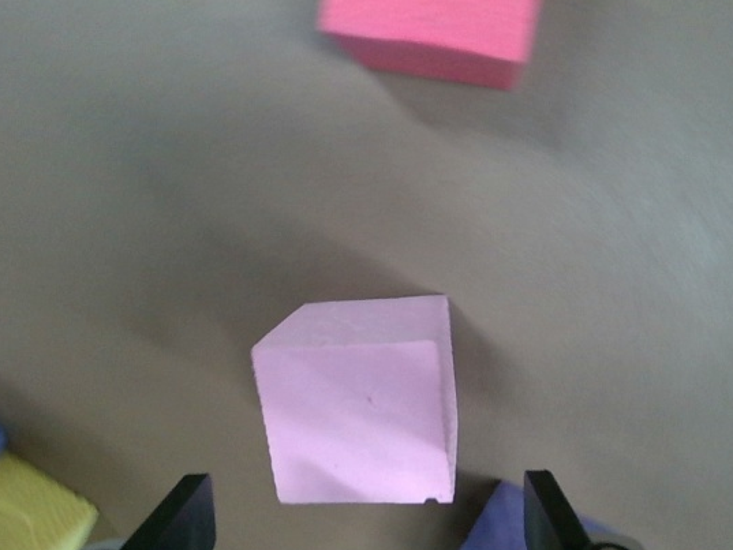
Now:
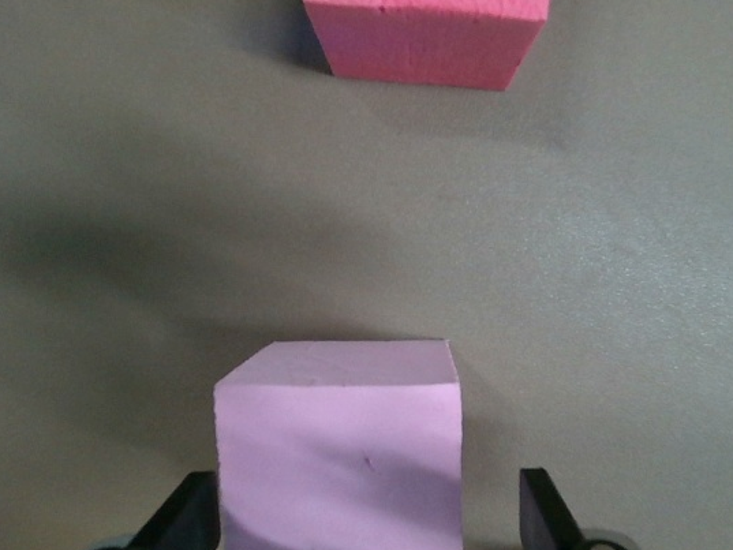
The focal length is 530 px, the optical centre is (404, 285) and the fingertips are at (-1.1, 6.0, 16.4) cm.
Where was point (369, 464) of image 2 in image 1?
[371, 402]
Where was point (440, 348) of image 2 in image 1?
[436, 304]
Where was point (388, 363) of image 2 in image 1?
[387, 318]
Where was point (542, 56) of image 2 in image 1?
[545, 58]
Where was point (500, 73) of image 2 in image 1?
[500, 80]
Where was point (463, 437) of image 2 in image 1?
[451, 377]
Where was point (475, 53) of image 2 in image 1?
[474, 68]
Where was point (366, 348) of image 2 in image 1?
[376, 306]
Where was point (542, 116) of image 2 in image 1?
[542, 113]
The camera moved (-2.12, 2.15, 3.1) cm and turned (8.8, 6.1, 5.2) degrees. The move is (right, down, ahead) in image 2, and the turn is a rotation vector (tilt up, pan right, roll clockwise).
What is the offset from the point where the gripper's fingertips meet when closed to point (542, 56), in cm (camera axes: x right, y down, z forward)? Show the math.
In image 1: (545, 58)
Lens distortion: small
Without the rotation = (545, 58) rotated by (-8.8, -6.1, -5.2) degrees = (464, 144)
Disparity in y = 144 - 56 = 88 px
Pixels from centre = 144 - 285 = -141 px
Depth = (focal length * move down - pixels from centre * move ahead) / disparity = (530 * 2.15 - (-141) * 3.1) / 88 = (1139.5 - (-437.1)) / 88 = 1576.6 / 88 = 17.9 cm
Right of the camera = (x - centre x) * depth / focal length = (542 - 404) * 17.9 / 530 = 4.7 cm
Down from the camera = (y - centre y) * depth / focal length = (56 - 285) * 17.9 / 530 = -7.7 cm
From the fingertips = (right, down, depth) - fingertips = (4.7, -7.7, 17.9) - (-1.1, 6.0, 16.4) = (5.8, -13.7, 1.5) cm
Between the fingers? no
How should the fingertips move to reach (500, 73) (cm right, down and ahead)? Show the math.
In image 1: (500, 80)
Lens distortion: small
Without the rotation = (500, 80) rotated by (-8.8, -6.1, -5.2) degrees = (425, 166)
Disparity in y = 166 - 73 = 93 px
Pixels from centre = 166 - 285 = -119 px
Depth = (focal length * move down - pixels from centre * move ahead) / disparity = (530 * 2.15 - (-119) * 3.1) / 93 = (1139.5 - (-368.9)) / 93 = 1508.4 / 93 = 16.2 cm
Right of the camera = (x - centre x) * depth / focal length = (500 - 404) * 16.2 / 530 = 2.9 cm
Down from the camera = (y - centre y) * depth / focal length = (73 - 285) * 16.2 / 530 = -6.5 cm
From the fingertips = (right, down, depth) - fingertips = (2.9, -6.5, 16.2) - (-1.1, 6.0, 16.4) = (4.0, -12.5, -0.2) cm
Between the fingers? no
